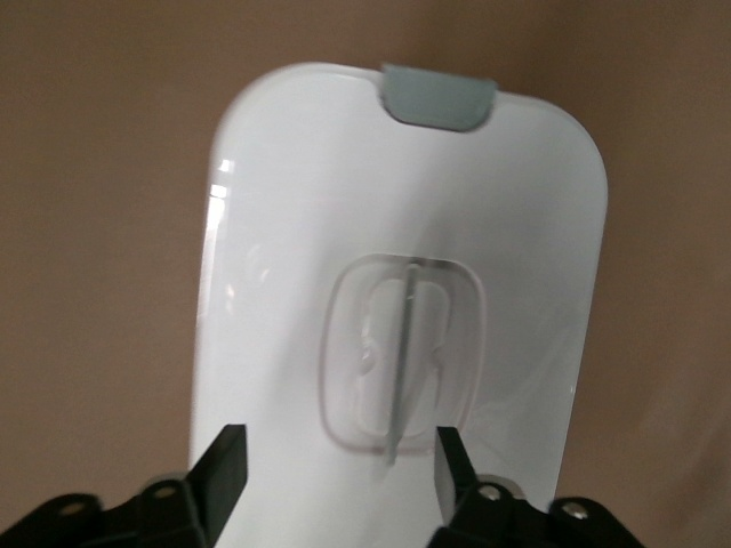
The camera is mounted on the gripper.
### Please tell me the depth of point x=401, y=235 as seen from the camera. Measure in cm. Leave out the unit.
29

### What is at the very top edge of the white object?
A grey-green tab or latch

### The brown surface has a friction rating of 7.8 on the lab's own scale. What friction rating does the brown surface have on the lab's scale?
The brown surface has a friction rating of 7.8.

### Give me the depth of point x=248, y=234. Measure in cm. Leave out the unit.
27

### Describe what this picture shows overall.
A glossy white plastic piece with rounded corners, which looks like a container lid, lies on a plain brown surface. It has a grey-green tab on its far edge and a clear recessed part with a narrow bar across it. Two black gripper fingers reach in from the bottom of the view, and the image is a little blurry.

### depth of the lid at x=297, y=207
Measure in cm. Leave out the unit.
27

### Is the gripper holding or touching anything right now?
No, the gripper's fingers are open and don't appear to be holding anything.

